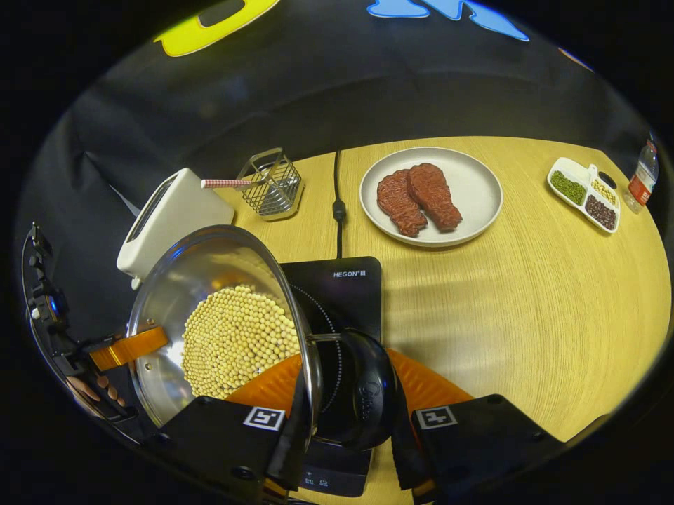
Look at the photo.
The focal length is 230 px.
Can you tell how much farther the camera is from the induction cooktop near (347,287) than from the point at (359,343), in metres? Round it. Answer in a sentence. The depth of the induction cooktop near (347,287) minus the depth of the point at (359,343) comes out to 0.11m.
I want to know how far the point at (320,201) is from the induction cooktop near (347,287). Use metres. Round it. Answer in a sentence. distance from the point at (320,201) to the induction cooktop near (347,287) is roughly 0.21m
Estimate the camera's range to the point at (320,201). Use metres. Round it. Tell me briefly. From the lens, the point at (320,201) is about 0.37m away.
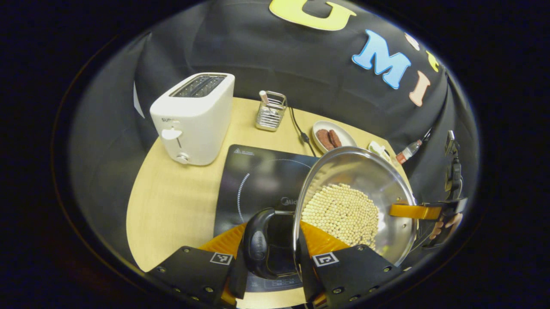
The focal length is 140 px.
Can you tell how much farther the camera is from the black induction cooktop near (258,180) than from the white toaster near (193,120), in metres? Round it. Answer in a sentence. The depth of the black induction cooktop near (258,180) minus the depth of the white toaster near (193,120) comes out to 0.09m.
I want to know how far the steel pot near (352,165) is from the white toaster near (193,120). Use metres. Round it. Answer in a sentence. distance from the steel pot near (352,165) to the white toaster near (193,120) is roughly 0.27m
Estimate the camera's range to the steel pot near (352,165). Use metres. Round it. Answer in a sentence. From the lens, the steel pot near (352,165) is about 0.21m away.
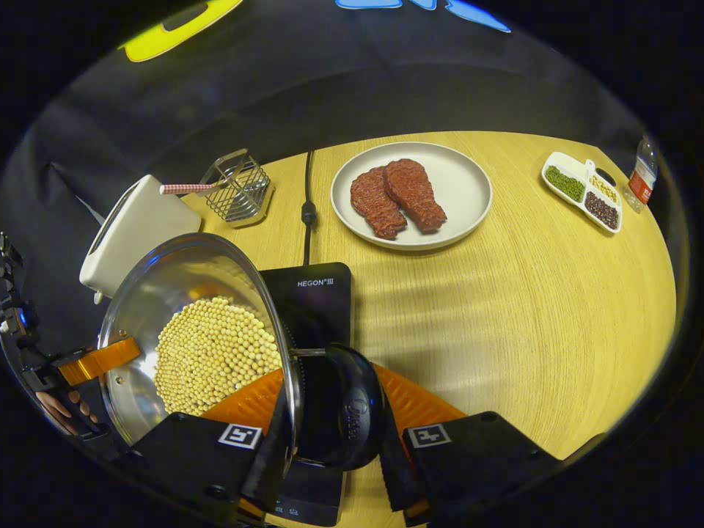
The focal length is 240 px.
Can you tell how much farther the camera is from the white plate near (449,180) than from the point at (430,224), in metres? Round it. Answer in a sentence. The depth of the white plate near (449,180) minus the depth of the point at (430,224) comes out to 0.05m.
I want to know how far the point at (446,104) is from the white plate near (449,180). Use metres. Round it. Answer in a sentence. distance from the point at (446,104) to the white plate near (449,180) is roughly 0.21m
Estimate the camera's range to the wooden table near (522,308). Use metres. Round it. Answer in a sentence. From the lens, the wooden table near (522,308) is about 0.19m away.
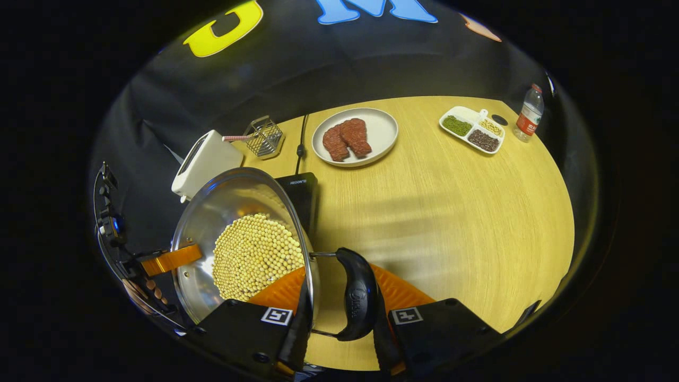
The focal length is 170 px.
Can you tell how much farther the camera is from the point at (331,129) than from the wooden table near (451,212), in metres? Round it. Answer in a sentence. The depth of the point at (331,129) minus the depth of the wooden table near (451,212) comes out to 0.16m.
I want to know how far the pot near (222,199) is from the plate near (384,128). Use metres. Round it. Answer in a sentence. distance from the pot near (222,199) to the plate near (384,128) is roughly 0.38m
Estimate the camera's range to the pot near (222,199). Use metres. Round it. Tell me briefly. From the lens, the pot near (222,199) is about 0.21m away.
